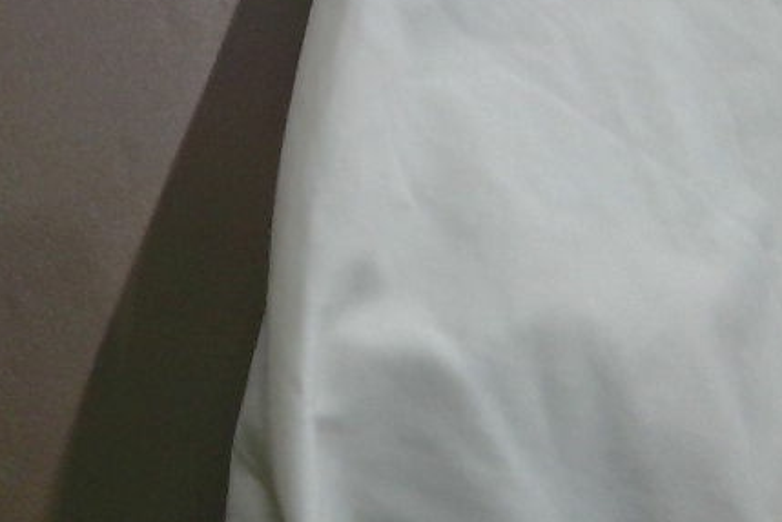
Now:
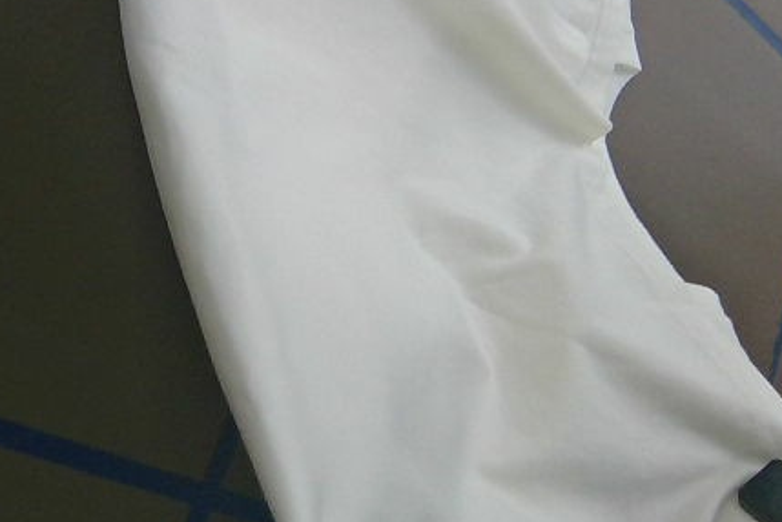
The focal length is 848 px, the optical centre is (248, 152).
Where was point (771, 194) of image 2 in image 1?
out of view
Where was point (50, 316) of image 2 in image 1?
out of view
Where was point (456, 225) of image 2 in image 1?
out of view
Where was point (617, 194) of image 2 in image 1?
out of view
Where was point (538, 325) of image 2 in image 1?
out of view
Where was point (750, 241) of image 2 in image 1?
out of view
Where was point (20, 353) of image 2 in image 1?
out of view
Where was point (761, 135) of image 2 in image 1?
out of view
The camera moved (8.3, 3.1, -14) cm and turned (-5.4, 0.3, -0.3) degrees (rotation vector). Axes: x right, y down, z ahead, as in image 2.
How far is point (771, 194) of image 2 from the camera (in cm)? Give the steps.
In image 1: out of view, so can't triangulate
Estimated depth: about 58.0 cm
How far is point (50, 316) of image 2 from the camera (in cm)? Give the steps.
In image 1: out of view, so can't triangulate
Estimated depth: about 32.8 cm
